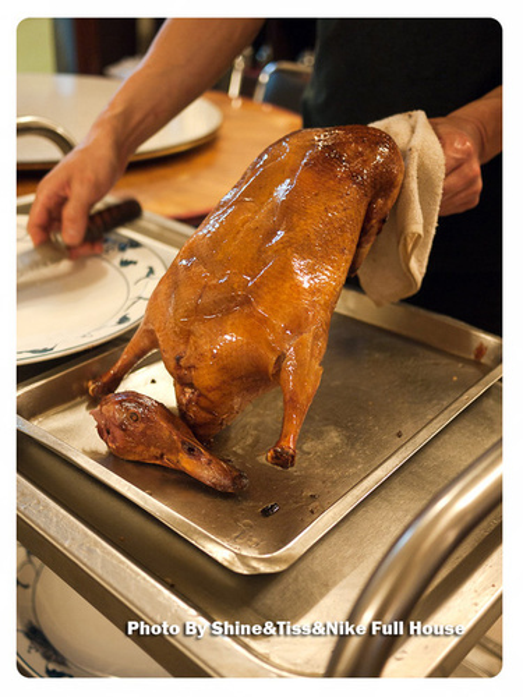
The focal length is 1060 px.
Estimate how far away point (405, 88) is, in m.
1.35
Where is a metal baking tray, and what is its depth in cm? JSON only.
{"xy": [335, 435], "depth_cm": 107.2}
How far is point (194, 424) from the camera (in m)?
1.02
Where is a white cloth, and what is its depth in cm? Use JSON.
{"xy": [407, 213], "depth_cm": 109.5}
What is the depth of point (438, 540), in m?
0.78
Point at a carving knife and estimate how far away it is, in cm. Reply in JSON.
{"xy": [91, 234], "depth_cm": 134.7}
